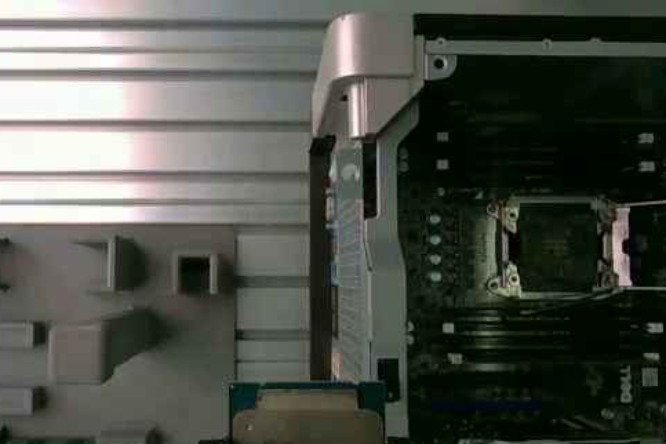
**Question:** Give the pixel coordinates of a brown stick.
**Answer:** I don't see the brown stick anywhere in the frame.

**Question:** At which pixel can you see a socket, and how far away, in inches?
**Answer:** (553, 247), 15.6 inches

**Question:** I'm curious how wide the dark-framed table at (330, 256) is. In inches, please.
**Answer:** This photo doesn't show any dark-framed table.

